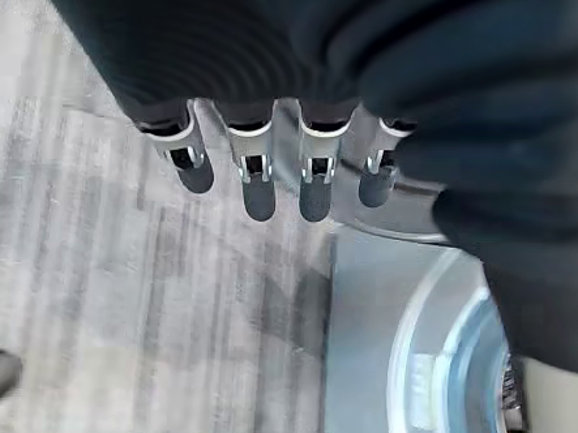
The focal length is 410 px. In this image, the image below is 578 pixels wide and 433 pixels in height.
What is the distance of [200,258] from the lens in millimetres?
652

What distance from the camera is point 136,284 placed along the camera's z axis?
0.61m

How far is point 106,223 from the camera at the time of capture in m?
0.61

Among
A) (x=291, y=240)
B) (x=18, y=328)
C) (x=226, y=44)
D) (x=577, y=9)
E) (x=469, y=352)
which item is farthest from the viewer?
(x=291, y=240)

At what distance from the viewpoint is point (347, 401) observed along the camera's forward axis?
1.891 ft

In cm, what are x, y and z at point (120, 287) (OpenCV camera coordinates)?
(-24.8, 10.6, 59.9)

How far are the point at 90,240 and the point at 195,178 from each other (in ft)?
1.59

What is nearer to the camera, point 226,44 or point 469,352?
point 226,44

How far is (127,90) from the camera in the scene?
95mm

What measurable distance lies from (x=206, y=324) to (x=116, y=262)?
0.16m

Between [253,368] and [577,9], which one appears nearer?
[577,9]

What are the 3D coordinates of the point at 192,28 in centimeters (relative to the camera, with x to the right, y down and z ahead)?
(-1.6, -3.2, 7.5)

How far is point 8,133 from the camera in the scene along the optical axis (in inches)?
23.00

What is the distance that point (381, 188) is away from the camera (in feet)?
0.53

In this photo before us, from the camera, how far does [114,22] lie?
0.08 m

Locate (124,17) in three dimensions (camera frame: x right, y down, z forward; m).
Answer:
(-0.028, -0.033, 0.074)

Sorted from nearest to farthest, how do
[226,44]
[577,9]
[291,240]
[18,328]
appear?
1. [577,9]
2. [226,44]
3. [18,328]
4. [291,240]

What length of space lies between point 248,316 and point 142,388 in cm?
19.3

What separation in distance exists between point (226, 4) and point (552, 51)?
47 millimetres

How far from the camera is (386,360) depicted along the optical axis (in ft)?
1.69

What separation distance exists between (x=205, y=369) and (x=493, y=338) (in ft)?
1.41

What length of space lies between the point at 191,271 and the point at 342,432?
1.110 ft
